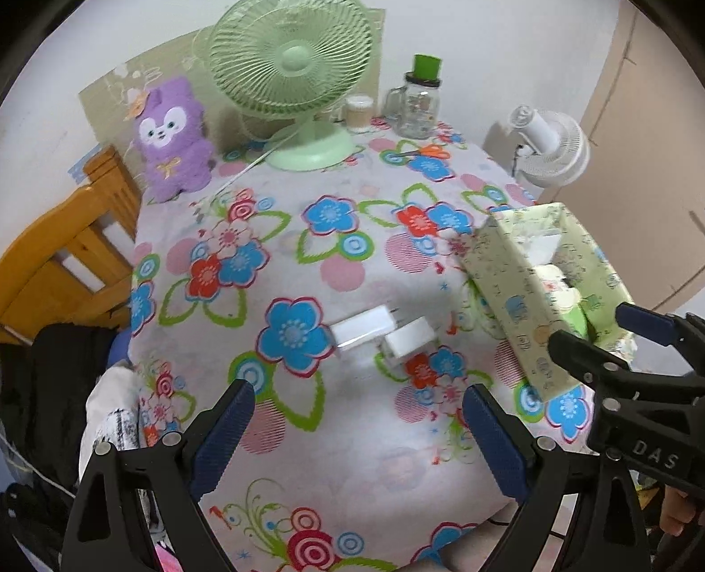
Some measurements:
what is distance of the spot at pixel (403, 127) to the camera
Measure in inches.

roughly 19.6 inches

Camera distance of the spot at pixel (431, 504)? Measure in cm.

roughly 19.7 centimetres

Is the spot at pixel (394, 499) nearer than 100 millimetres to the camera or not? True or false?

false

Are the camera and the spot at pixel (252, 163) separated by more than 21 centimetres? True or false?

true

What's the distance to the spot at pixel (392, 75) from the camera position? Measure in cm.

roughly 49.6 centimetres

